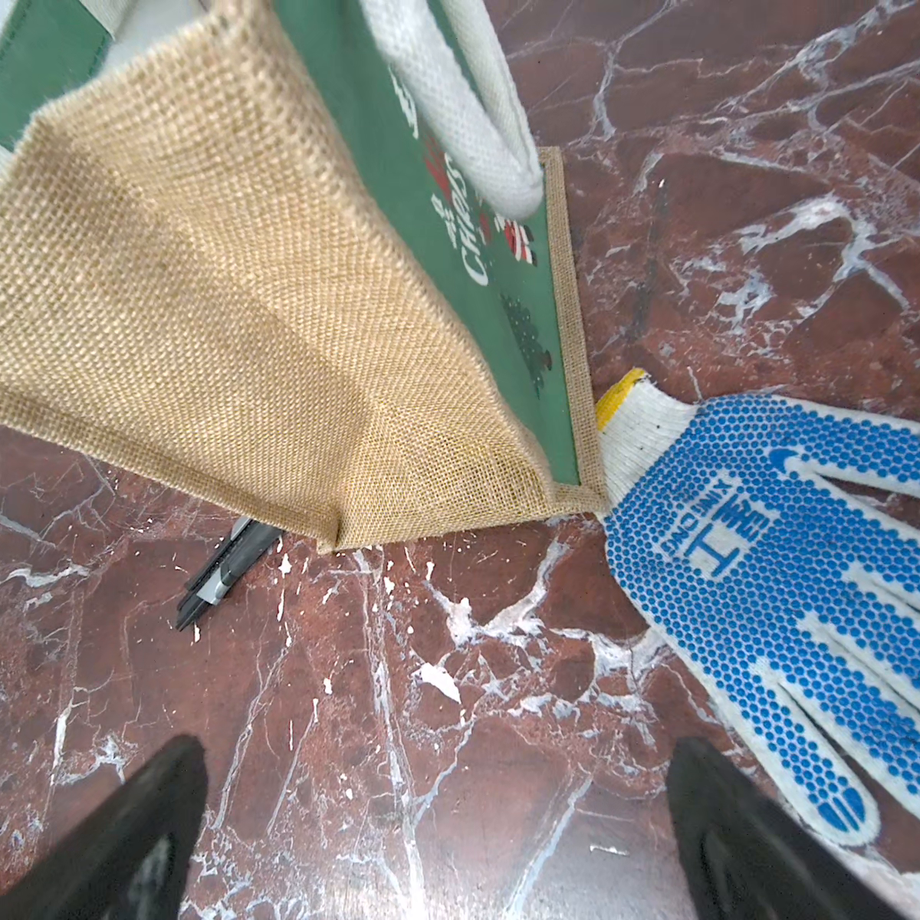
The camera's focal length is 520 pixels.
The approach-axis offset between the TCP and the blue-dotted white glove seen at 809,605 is 0.117 m.
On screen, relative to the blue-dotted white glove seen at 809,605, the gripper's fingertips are lower.
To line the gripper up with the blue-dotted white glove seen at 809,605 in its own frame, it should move 0.166 m right and 0.066 m down.
